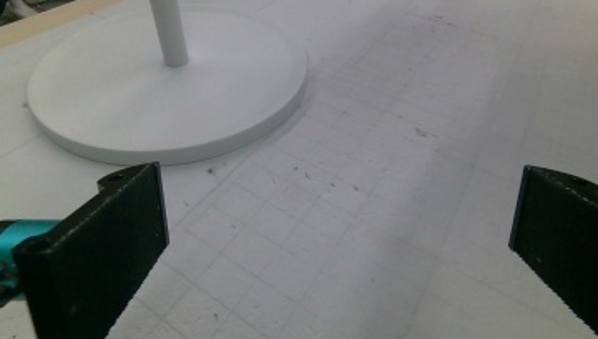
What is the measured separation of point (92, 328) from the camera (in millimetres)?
67

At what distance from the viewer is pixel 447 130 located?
10.29 inches

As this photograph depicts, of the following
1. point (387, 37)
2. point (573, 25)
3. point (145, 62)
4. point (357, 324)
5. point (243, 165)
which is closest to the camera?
point (357, 324)

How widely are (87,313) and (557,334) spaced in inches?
7.62

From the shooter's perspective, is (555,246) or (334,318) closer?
(555,246)

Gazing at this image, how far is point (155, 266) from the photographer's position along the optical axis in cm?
18.1

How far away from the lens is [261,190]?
21.7 centimetres

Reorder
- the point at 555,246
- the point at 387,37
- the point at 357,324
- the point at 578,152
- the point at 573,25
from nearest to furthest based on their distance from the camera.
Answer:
the point at 555,246, the point at 357,324, the point at 578,152, the point at 387,37, the point at 573,25

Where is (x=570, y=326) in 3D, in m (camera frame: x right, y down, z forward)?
(0.128, 0.074, 0.169)

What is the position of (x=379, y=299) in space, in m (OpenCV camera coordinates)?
(0.039, 0.063, 0.175)

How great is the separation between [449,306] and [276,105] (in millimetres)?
164

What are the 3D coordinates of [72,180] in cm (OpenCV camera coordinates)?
(-13.6, 0.6, 21.6)

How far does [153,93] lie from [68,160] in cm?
7.1

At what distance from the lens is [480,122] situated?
27.0cm

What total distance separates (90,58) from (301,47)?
17.3cm

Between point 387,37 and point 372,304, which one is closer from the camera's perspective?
point 372,304

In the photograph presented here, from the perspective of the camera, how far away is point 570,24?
40.0cm

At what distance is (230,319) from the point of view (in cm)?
16.6

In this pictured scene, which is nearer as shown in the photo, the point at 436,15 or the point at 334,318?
the point at 334,318

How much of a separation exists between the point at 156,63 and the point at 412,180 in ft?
0.704

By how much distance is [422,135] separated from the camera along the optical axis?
257 millimetres

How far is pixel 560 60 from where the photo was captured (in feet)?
1.117
